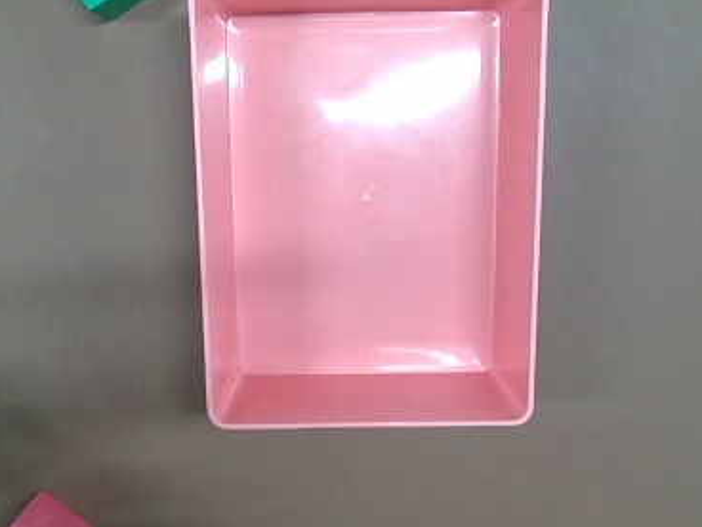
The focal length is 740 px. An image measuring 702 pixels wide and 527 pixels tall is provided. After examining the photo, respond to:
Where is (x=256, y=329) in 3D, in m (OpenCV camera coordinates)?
(-0.082, 0.057, 0.635)

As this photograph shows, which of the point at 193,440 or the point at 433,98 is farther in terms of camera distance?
the point at 193,440

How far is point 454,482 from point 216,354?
0.832ft

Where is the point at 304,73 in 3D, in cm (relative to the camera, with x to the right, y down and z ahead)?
(-3.8, -15.2, 59.9)

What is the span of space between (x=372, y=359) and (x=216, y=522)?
21.0cm

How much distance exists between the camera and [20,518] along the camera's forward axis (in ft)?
2.03

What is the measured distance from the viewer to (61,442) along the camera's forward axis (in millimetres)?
650

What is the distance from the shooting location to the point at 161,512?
66.2cm

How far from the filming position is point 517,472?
660mm

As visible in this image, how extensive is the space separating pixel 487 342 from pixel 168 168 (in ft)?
1.01

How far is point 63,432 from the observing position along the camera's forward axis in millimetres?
648

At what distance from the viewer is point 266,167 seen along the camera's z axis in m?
0.61

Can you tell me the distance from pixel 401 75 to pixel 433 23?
4.7 centimetres

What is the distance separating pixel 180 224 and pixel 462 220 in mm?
236

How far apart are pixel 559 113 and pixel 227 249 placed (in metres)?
0.29

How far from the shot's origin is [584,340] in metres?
0.64

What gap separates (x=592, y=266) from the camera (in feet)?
2.06

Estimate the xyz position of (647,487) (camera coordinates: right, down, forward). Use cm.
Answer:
(26.8, 20.3, 66.3)

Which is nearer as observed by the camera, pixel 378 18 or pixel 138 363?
pixel 378 18

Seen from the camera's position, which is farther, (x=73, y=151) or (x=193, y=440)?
(x=193, y=440)

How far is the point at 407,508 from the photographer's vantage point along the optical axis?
665 millimetres
